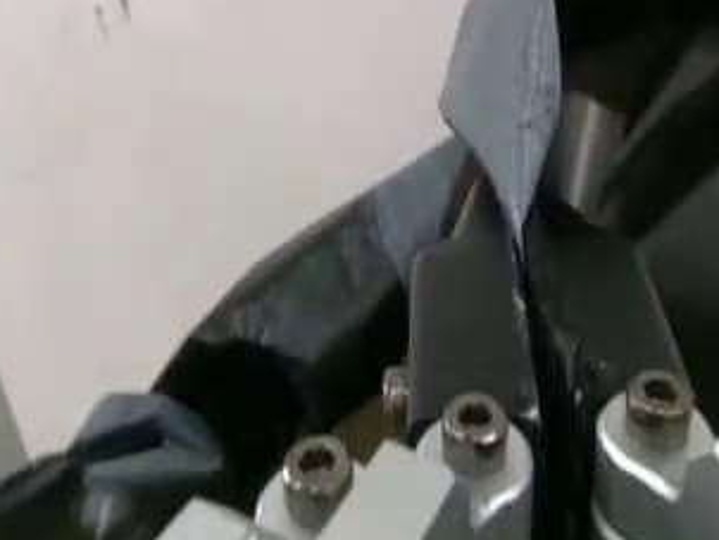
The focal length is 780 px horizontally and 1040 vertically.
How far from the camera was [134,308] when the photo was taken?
0.711 metres

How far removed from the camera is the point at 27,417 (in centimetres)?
85.5

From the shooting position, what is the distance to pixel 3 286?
80.5 centimetres

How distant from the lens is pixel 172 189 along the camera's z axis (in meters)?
0.644

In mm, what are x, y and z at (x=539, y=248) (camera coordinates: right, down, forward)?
(28, -3, 117)

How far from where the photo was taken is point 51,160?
2.329 feet

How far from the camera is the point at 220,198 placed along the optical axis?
62.1 cm

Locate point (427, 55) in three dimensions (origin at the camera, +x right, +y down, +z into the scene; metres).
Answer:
(0.044, -0.104, 0.494)

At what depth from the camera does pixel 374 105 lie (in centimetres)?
52.5

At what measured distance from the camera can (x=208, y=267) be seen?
2.130 feet

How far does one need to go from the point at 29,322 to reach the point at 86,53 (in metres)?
0.251

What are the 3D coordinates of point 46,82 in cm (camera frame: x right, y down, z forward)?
(-26.8, -12.2, 68.2)

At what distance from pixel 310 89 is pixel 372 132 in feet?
0.172

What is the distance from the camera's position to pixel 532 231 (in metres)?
0.120

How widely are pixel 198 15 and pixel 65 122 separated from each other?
17.6 centimetres
